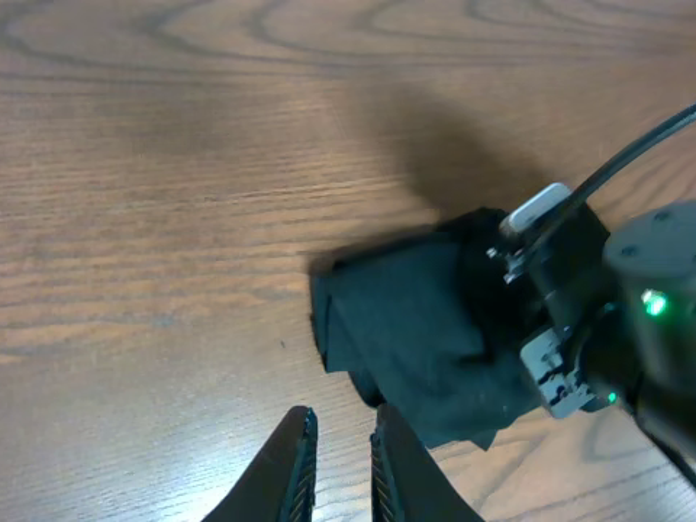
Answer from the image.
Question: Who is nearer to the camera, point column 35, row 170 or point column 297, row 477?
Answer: point column 297, row 477

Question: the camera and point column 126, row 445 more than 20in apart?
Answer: no

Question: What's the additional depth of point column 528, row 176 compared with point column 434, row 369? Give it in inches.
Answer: 3.8in

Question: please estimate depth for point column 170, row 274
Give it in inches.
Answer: 14.2in

